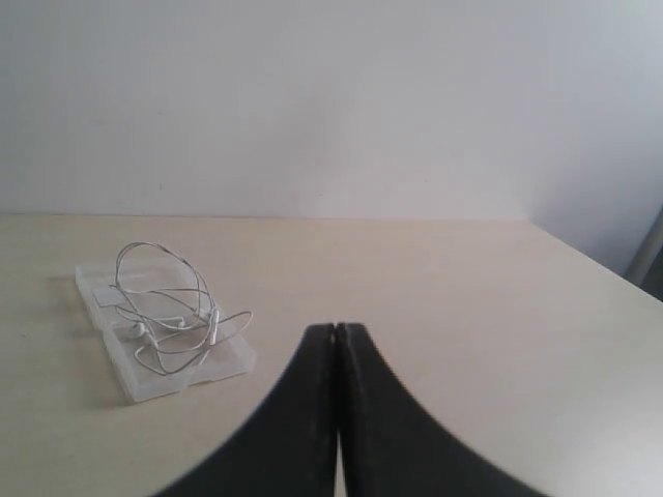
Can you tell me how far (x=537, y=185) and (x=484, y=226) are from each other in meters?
0.166

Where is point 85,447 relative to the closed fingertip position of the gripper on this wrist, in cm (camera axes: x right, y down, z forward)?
(-17.2, 12.4, 24.1)

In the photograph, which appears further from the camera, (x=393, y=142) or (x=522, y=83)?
(x=522, y=83)

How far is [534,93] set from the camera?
3.055ft

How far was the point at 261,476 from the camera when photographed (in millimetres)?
62

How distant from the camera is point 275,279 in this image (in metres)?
0.630

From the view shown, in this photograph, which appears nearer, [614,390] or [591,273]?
[614,390]

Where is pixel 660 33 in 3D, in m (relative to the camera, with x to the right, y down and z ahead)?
(0.654, -0.380, 1.017)

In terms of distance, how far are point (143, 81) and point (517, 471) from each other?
1.851 feet

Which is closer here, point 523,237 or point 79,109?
point 79,109

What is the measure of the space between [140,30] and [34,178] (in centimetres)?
21.2

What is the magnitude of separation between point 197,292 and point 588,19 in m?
0.815

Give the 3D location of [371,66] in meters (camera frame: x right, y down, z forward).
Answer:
(0.061, -0.230, 0.741)

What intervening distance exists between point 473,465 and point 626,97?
3.953ft

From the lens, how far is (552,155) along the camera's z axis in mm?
1053

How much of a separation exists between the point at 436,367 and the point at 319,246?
258 mm

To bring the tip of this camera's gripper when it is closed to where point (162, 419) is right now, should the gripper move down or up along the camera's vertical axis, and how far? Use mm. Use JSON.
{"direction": "down", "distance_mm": 119}

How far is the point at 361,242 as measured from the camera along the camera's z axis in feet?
2.600

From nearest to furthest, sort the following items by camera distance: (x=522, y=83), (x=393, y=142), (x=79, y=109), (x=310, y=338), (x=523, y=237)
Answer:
(x=310, y=338)
(x=79, y=109)
(x=393, y=142)
(x=522, y=83)
(x=523, y=237)

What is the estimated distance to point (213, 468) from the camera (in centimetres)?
6.4

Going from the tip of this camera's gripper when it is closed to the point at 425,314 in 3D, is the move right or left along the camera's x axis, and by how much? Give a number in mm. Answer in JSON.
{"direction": "right", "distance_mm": 120}

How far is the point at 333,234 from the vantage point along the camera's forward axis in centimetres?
79.4

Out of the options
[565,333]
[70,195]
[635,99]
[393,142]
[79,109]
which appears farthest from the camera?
[635,99]

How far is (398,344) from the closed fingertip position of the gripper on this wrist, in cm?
47.1

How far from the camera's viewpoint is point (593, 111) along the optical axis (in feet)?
3.405

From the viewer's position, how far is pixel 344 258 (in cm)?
72.7

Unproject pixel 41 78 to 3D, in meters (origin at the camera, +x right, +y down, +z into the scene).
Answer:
(-0.309, -0.158, 0.554)
